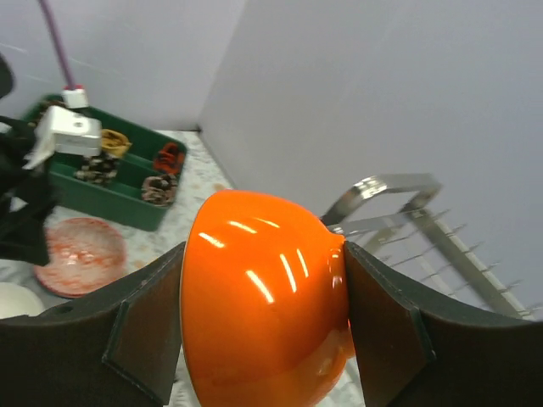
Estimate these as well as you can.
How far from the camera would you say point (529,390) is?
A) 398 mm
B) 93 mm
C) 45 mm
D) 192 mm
C)

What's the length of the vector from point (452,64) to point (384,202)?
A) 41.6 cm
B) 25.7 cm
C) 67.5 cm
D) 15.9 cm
B)

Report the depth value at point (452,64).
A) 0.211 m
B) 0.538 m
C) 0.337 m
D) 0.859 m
B)

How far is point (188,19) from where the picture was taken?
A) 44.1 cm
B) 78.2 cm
B)

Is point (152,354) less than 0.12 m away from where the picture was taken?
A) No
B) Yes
B)

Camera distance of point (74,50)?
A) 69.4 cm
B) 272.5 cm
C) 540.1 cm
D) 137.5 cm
A)

